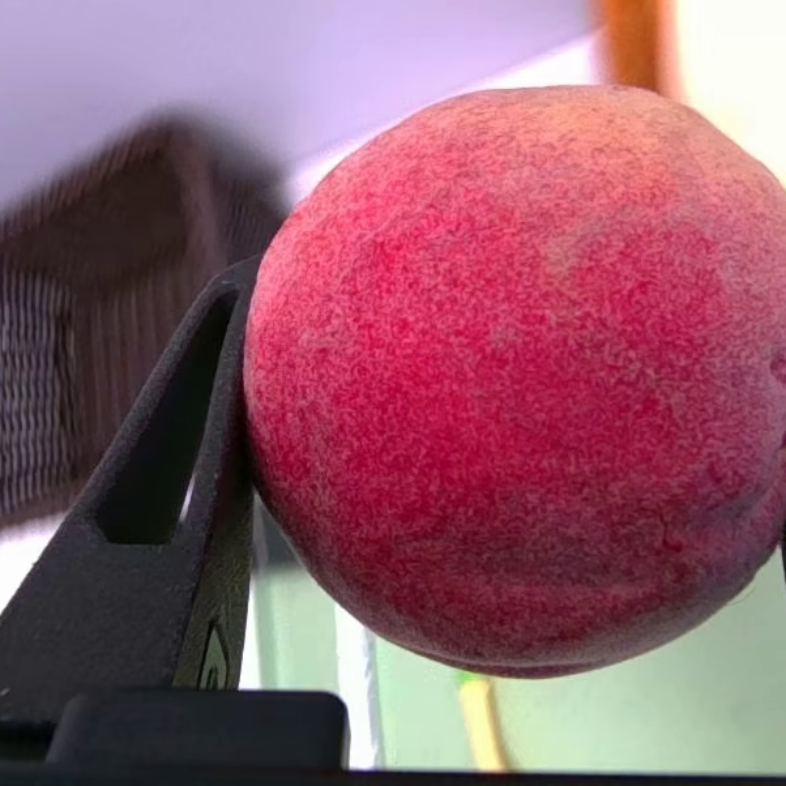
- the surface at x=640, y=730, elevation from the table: 0.0 cm
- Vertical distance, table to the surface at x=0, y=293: 8.0 cm
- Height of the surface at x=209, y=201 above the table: 10.8 cm
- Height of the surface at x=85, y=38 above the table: 18.2 cm
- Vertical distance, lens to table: 37.5 cm
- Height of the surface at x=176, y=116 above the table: 11.2 cm
